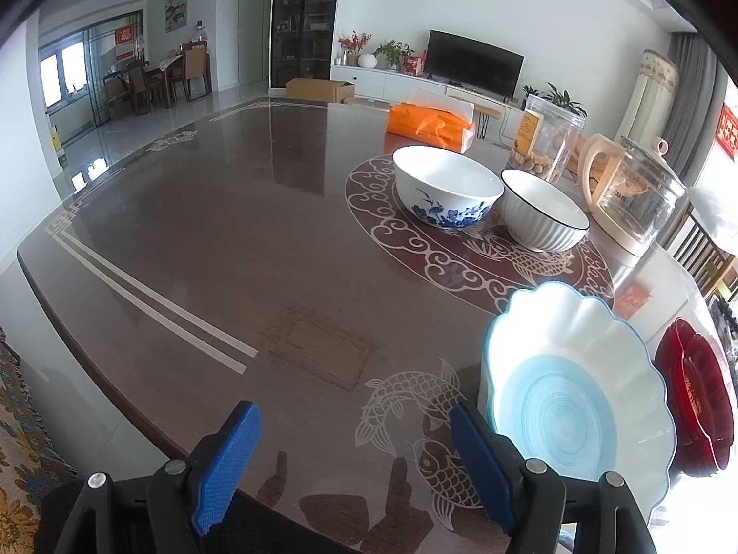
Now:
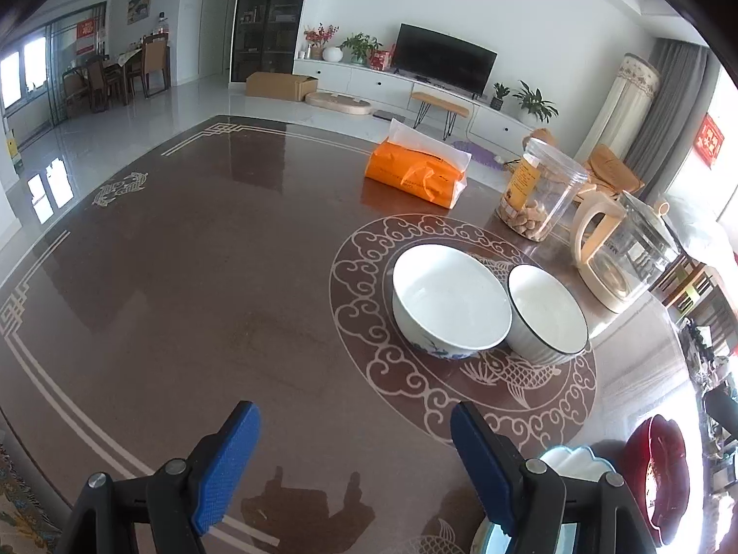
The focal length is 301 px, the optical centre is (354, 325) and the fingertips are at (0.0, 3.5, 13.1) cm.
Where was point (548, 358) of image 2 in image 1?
[551, 238]
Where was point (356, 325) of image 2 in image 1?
[364, 205]
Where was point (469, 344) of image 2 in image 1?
[460, 192]
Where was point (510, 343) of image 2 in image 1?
[511, 227]
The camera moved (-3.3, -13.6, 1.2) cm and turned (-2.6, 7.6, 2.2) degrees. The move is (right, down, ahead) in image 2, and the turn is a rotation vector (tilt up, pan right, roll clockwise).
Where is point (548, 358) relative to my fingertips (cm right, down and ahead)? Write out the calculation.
Same point in image 1: (551, 238)
Lens distortion: too large to triangulate
Depth by eye ≈ 23.7 cm
Right of the camera ≈ 18.1 cm
Down from the camera ≈ 3.1 cm
Offset = (right, down, depth) - fingertips = (18.1, 3.1, 23.7) - (0.0, 3.5, 13.1) = (18.1, -0.4, 10.6) cm
Between the fingers? no
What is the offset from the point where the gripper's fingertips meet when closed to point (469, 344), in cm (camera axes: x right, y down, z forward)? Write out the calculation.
Same point in image 1: (460, 192)
Lens distortion: too large to triangulate
Depth by eye ≈ 23.4 cm
Right of the camera ≈ 9.5 cm
Down from the camera ≈ 1.5 cm
Offset = (right, down, depth) - fingertips = (9.5, 1.5, 23.4) - (0.0, 3.5, 13.1) = (9.5, -2.0, 10.3) cm
Between the fingers? no
